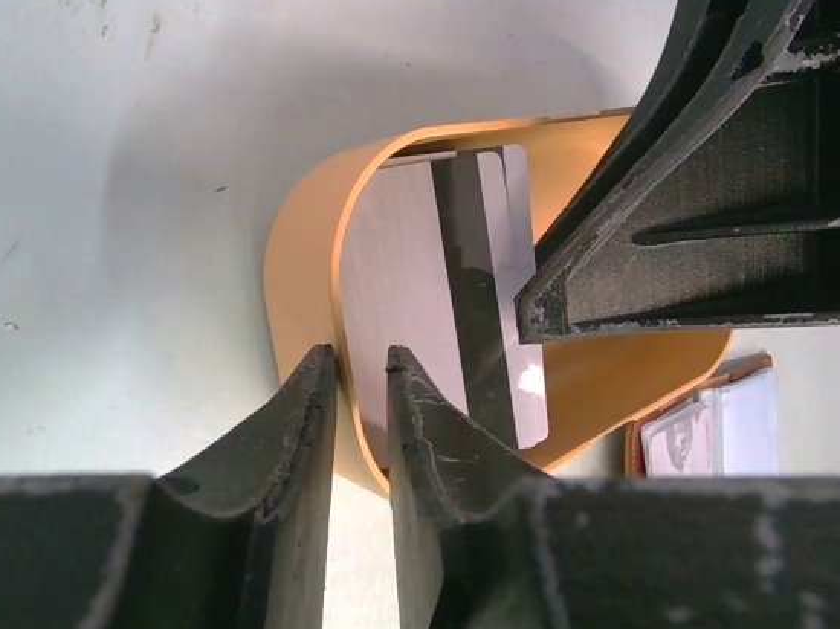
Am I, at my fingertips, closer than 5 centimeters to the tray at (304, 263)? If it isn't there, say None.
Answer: Yes.
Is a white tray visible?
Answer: No.
